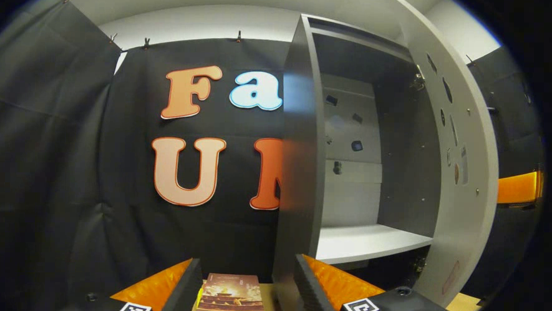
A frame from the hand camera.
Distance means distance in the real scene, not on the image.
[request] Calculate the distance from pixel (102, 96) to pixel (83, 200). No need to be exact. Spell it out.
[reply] six hundred twenty-nine millimetres
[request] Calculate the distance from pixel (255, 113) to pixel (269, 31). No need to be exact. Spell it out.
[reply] six hundred seventy-eight millimetres
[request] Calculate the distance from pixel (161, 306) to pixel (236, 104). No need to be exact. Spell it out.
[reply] eight hundred ninety-nine millimetres
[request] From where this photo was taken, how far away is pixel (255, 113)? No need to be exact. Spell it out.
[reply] eight hundred seventy-nine millimetres
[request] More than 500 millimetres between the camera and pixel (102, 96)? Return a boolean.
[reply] true
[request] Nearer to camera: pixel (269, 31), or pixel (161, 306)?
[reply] pixel (161, 306)
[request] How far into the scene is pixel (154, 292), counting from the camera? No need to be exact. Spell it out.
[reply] seventy-three millimetres
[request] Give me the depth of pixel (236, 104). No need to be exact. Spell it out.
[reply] eight hundred seventy-seven millimetres
